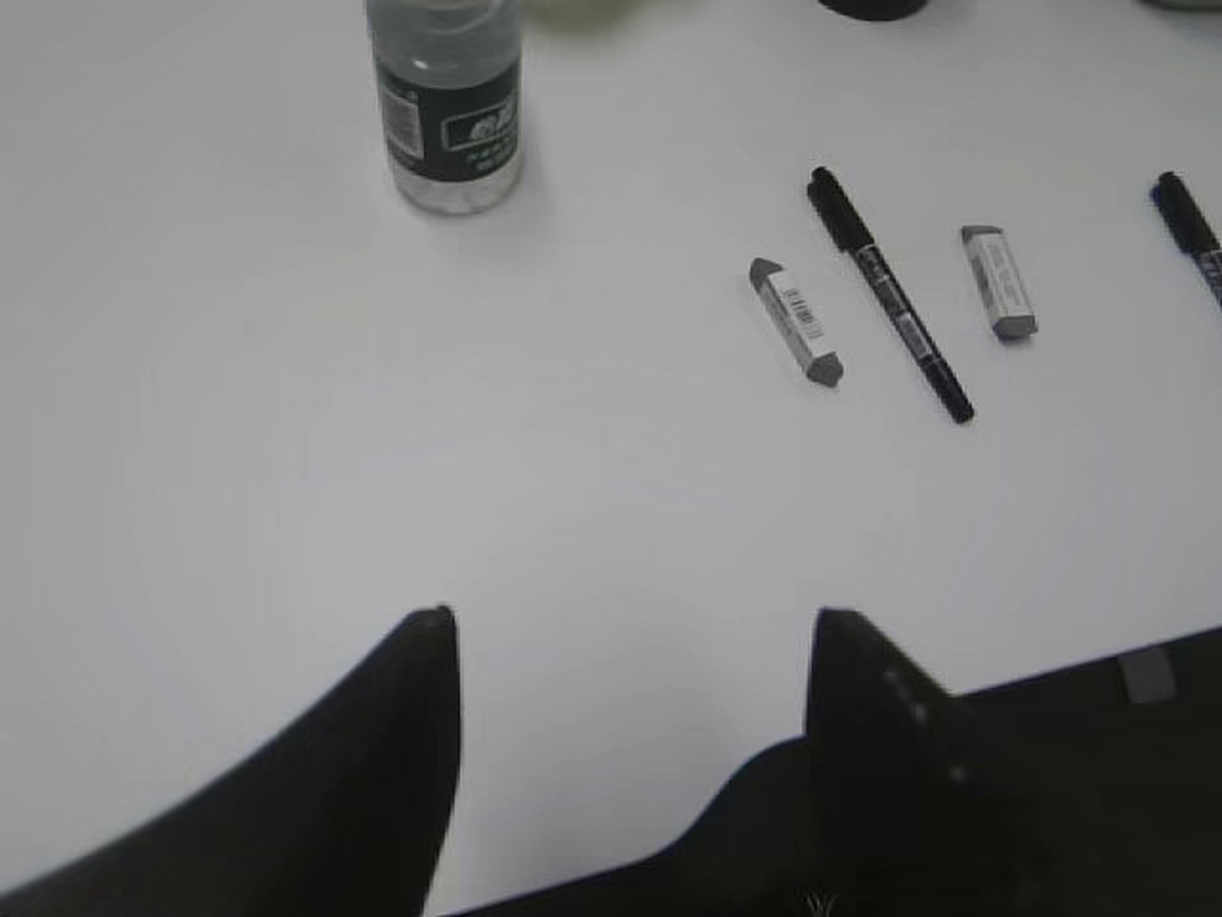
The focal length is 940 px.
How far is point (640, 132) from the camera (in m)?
0.456
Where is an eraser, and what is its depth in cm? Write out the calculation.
Pixel: (797, 321)
Edge pixels: (758, 258), (833, 384)
Size in pixels = √((833 - 758)² + (384 - 258)²) = 147 px
True size ≈ 6.4 cm
Distance from the camera = focal length × true size / size in pixels = 940 × 6.4 / 147 = 40.9 cm
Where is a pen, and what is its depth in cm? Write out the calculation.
Pixel: (888, 293)
Edge pixels: (811, 172), (967, 422)
Size in pixels = √((967 - 811)² + (422 - 172)²) = 295 px
True size ≈ 13.8 cm
Distance from the camera = focal length × true size / size in pixels = 940 × 13.8 / 295 = 44.0 cm
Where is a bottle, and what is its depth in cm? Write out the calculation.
Pixel: (445, 107)
Edge pixels: (380, 108), (519, 106)
Size in pixels = √((519 - 380)² + (108 - 106)²) = 139 px
True size ≈ 5.6 cm
Distance from the camera = focal length × true size / size in pixels = 940 × 5.6 / 139 = 37.9 cm
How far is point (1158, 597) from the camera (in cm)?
37.4
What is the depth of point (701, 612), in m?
0.354
